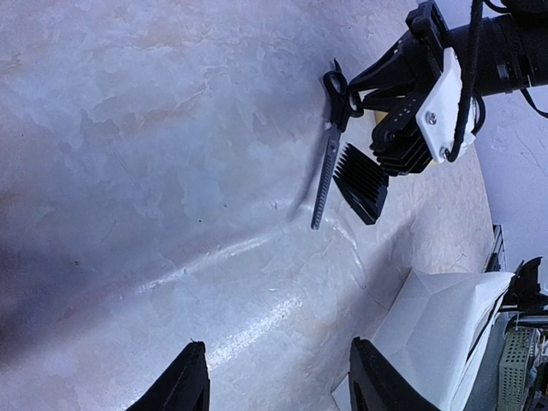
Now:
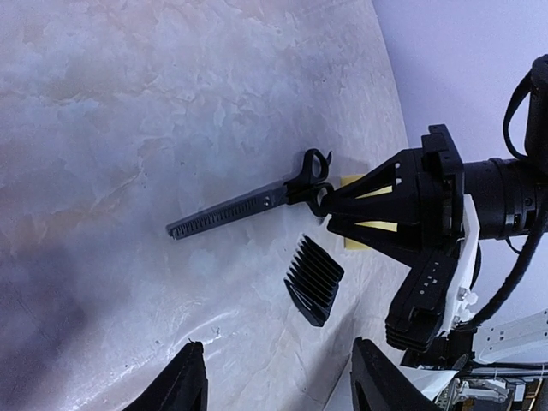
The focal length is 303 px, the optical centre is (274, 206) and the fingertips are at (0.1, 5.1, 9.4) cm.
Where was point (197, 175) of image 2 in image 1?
[249, 91]
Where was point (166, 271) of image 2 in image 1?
[231, 153]
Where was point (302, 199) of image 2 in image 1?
[347, 116]
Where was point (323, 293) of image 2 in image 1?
[370, 189]
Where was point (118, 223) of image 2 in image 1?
[194, 119]
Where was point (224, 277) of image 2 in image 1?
[278, 165]
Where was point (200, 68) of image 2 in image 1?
[240, 23]
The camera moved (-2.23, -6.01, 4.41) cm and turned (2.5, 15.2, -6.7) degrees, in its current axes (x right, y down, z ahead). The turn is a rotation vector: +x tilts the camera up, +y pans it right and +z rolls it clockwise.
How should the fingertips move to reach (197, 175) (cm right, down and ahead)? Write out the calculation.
In image 1: (249, 91)
Lens distortion: too large to triangulate
Estimated depth ≈ 14.8 cm
Right of the camera = (x - centre x) × depth / focal length = (197 - 274) × 14.8 / 303 = -3.8 cm
Down from the camera = (y - centre y) × depth / focal length = (175 - 206) × 14.8 / 303 = -1.5 cm
From the fingertips = (right, down, depth) - fingertips = (-3.8, -1.5, 14.8) - (0.1, 5.1, 9.4) = (-3.9, -6.6, 5.4) cm
Between the fingers? no
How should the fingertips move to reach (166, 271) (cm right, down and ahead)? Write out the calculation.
In image 1: (231, 153)
Lens distortion: small
Corrected for the turn = (231, 153) rotated by (-2.5, -15.2, 6.7) degrees = (151, 153)
Parallax in y = 153 - 271 = -118 px
Pixels from centre = 153 - 206 = -53 px
Depth = (focal length × move down - pixels from centre × move ahead) / parallax = (303 × (-6.01) - (-53) × 4.41) / (-118) = (-1821.03 - (-233.73)) / (-118) = -1587.3 / (-118) = 13.5 cm
Right of the camera ≈ -5.1 cm
Down from the camera ≈ 3.1 cm
From the fingertips = (right, down, depth) - fingertips = (-5.1, 3.1, 13.5) - (0.1, 5.1, 9.4) = (-5.2, -2.0, 4.1) cm
Between the fingers? no
